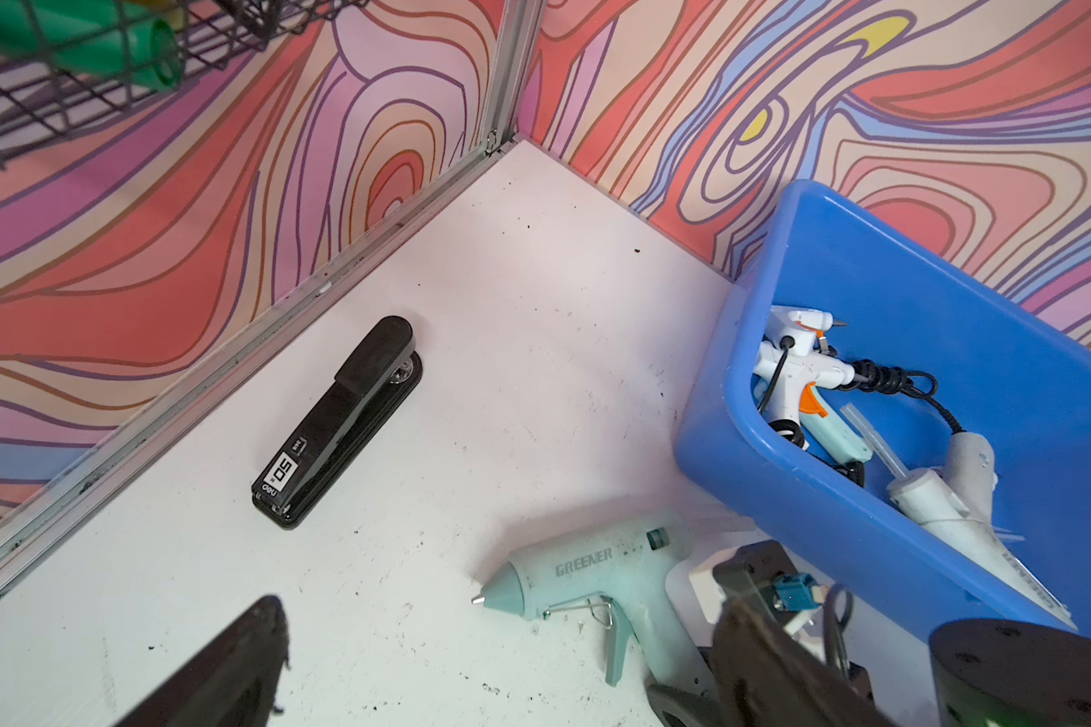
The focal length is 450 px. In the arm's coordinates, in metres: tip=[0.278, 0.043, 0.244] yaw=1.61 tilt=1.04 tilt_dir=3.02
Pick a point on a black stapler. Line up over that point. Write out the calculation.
Black stapler: pixel (379, 375)
Spot straight below the gripper: (409, 647)
Offset right in the picture ≈ -0.040 m
Offset up in the picture ≈ 0.151 m
Picture right, in the arm's axes = (cos(yaw), sin(yaw)) = (cos(1.61), sin(1.61)) = (-0.039, 0.999)
Picture up, in the arm's axes = (-sin(yaw), cos(yaw)) = (-0.999, -0.039)
Move = offset right * picture right + offset up * picture up = -0.040 * (-0.039, 0.999) + 0.151 * (-0.999, -0.039) = (-0.149, -0.046) m
New position = tip + move = (0.278, 0.043) + (-0.149, -0.046) = (0.129, -0.003) m
Distance to move = sqrt((-0.149)^2 + (-0.046)^2) = 0.156 m
Lined up before moving (within 0.02 m)? 0.156 >= 0.02, so no
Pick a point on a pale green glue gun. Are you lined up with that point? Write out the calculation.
Pale green glue gun: pixel (609, 563)
Spot straight below the gripper: (409, 647)
Offset right in the picture ≈ 0.127 m
Offset up in the picture ≈ 0.045 m
Picture right, in the arm's axes = (cos(yaw), sin(yaw)) = (cos(1.61), sin(1.61)) = (-0.039, 0.999)
Picture up, in the arm's axes = (-sin(yaw), cos(yaw)) = (-0.999, -0.039)
Move = offset right * picture right + offset up * picture up = 0.127 * (-0.039, 0.999) + 0.045 * (-0.999, -0.039) = (-0.050, 0.125) m
New position = tip + move = (0.278, 0.043) + (-0.050, 0.125) = (0.228, 0.168) m
Distance to move = sqrt((-0.050)^2 + 0.125^2) = 0.135 m
Lined up (within 0.02 m)? 0.135 >= 0.02, so no
